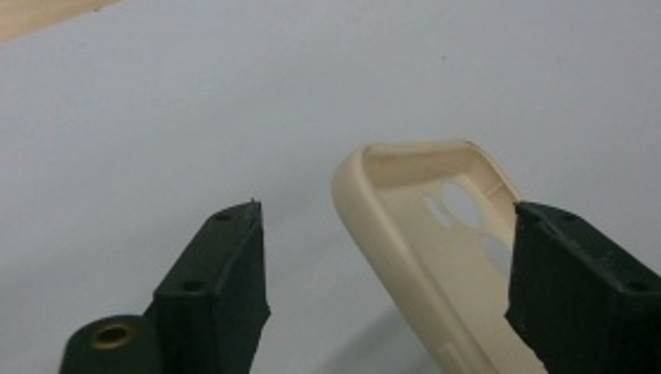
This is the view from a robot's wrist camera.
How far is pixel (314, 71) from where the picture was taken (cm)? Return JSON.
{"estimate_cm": 29.5}
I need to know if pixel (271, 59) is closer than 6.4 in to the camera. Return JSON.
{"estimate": false}
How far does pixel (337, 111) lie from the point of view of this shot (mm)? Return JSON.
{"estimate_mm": 282}
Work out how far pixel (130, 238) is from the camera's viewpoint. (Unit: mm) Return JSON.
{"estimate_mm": 227}
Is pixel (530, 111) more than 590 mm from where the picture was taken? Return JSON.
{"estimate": false}
